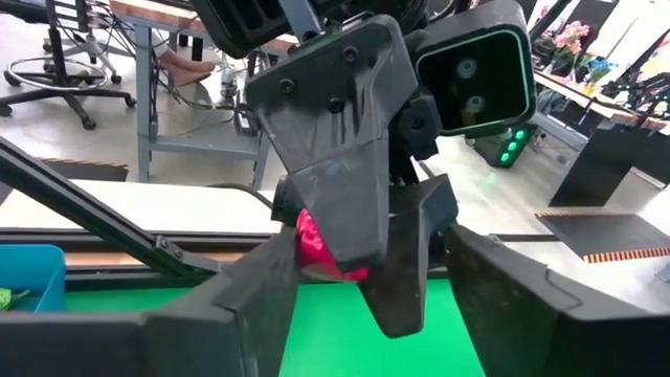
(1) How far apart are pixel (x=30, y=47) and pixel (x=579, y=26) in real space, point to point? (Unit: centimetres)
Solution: That's roughly 470.1 centimetres.
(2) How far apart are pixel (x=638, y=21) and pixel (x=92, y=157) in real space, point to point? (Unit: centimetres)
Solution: That's roughly 459.7 centimetres.
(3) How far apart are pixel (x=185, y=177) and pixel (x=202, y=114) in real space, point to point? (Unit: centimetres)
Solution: That's roughly 49.6 centimetres.
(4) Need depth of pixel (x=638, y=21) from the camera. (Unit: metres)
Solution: 3.181 metres.
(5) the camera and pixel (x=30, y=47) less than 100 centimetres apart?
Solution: No
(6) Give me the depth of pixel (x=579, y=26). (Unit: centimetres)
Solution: About 332.3 centimetres from the camera.
